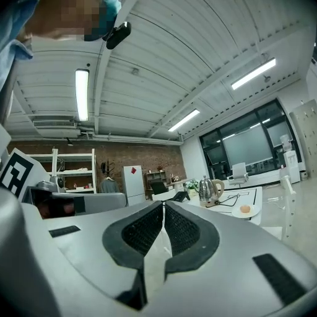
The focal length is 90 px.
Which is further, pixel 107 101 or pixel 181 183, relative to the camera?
pixel 181 183

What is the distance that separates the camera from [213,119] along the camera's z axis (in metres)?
3.19

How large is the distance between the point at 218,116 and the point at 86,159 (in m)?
4.73

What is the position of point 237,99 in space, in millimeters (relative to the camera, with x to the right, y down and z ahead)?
(2531, -1916, 2103)

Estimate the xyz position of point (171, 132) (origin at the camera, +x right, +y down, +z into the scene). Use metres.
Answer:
(0.558, -1.144, 4.019)

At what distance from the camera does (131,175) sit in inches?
100.04

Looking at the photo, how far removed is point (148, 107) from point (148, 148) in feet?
5.89

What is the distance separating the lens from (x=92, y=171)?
202.2 cm

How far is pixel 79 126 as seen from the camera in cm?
222.7

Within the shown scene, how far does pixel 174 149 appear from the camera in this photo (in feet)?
15.14

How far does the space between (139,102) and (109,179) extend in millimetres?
2125

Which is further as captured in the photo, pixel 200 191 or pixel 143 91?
pixel 143 91

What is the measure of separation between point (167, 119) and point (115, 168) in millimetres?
2283

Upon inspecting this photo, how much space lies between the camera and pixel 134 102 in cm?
202.8

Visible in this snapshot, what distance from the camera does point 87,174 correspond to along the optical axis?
7.217 feet

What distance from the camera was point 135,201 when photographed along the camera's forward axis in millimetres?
2414
